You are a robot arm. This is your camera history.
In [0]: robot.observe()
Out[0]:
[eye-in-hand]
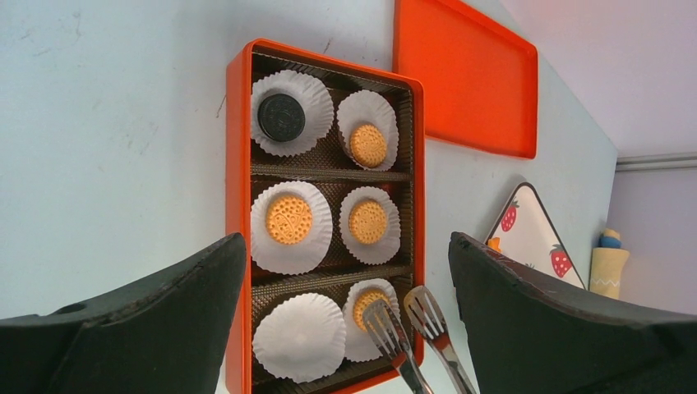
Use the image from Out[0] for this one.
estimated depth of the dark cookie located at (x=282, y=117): 0.34 meters
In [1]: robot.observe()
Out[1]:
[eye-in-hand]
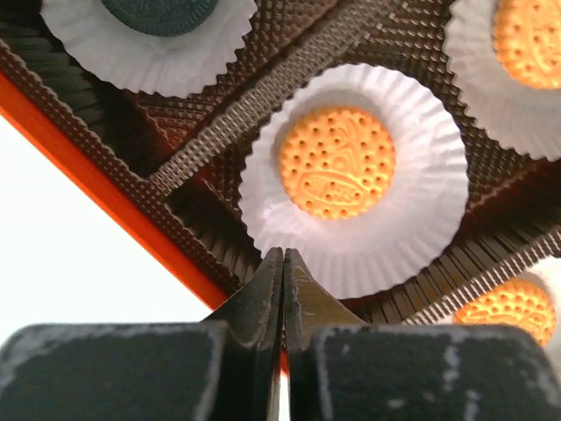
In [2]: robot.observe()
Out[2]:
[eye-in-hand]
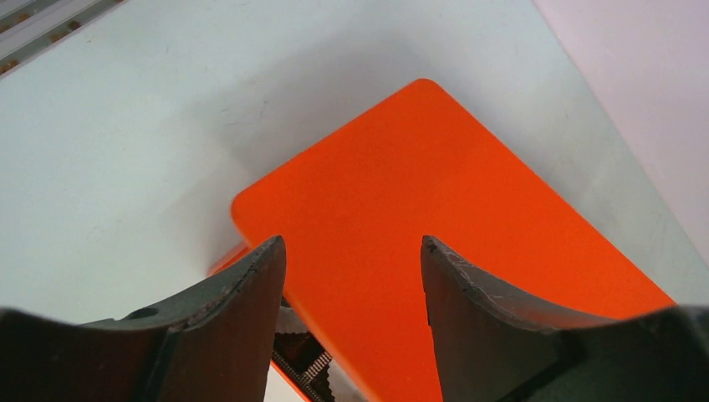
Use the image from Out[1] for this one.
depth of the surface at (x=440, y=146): 0.15 meters
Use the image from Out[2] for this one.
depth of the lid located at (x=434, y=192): 0.26 meters
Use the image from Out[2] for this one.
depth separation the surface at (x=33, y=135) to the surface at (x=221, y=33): 0.06 meters
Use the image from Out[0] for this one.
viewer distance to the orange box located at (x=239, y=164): 0.29 meters
